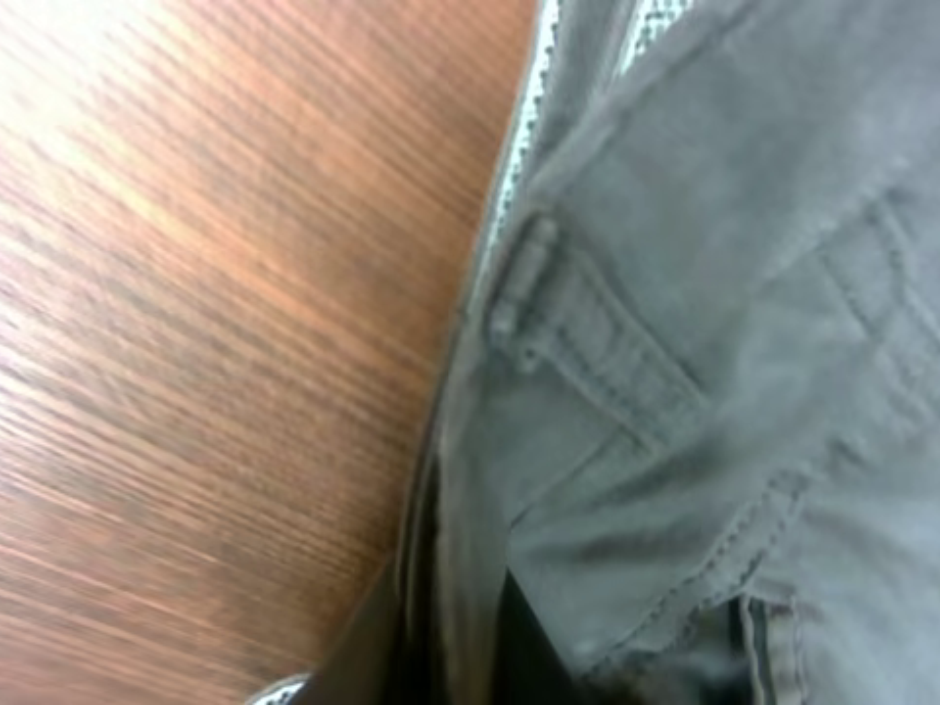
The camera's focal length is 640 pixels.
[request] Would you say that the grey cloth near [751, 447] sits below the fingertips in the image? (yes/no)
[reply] No
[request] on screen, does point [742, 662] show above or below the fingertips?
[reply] Below
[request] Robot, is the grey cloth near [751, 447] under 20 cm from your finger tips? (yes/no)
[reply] Yes
